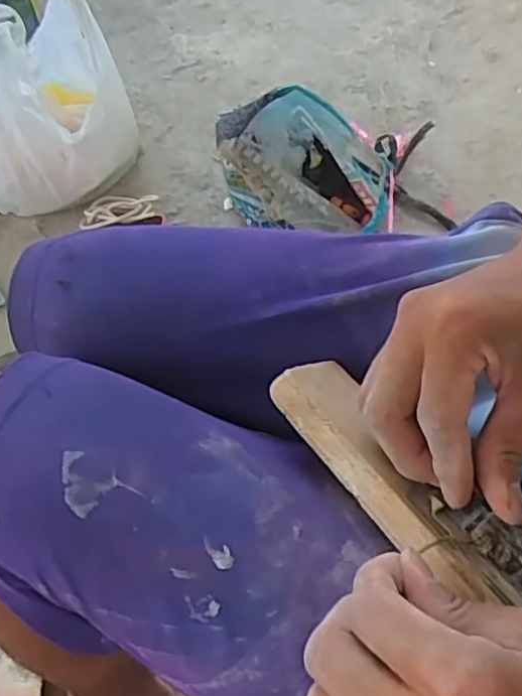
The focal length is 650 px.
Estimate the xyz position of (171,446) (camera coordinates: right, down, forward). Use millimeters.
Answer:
(-42, 46, 306)

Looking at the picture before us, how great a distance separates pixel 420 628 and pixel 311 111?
66.8 centimetres

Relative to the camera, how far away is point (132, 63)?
1112 millimetres

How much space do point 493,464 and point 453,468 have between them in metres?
0.02

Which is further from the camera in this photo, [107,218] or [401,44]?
[401,44]

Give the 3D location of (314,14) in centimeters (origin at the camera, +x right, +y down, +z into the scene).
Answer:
(10.1, -62.5, 119.0)

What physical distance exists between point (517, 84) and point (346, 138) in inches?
22.34

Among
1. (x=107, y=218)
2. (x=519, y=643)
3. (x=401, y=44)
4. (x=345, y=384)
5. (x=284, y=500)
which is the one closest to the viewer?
(x=519, y=643)

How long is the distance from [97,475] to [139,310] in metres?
0.10

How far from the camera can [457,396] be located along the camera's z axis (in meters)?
0.25

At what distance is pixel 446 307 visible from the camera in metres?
0.25

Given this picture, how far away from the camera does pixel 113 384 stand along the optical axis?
1.117ft

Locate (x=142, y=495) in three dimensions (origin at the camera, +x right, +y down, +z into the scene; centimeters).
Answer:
(-5.2, 6.5, 28.8)

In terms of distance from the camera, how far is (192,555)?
281mm

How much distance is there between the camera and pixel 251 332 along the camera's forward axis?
1.147 ft

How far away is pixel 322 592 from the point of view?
0.28 meters

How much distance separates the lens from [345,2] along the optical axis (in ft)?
3.97

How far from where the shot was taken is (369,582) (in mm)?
233

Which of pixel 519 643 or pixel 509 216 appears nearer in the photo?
pixel 519 643

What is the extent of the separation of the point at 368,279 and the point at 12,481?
205mm

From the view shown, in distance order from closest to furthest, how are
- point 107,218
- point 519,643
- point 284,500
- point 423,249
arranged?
point 519,643 → point 284,500 → point 423,249 → point 107,218

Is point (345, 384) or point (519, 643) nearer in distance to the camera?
point (519, 643)

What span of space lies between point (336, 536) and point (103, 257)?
199mm
